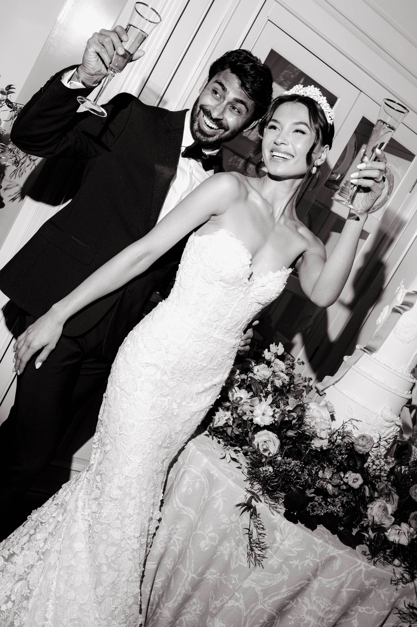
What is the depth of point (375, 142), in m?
1.045
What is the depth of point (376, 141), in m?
1.045
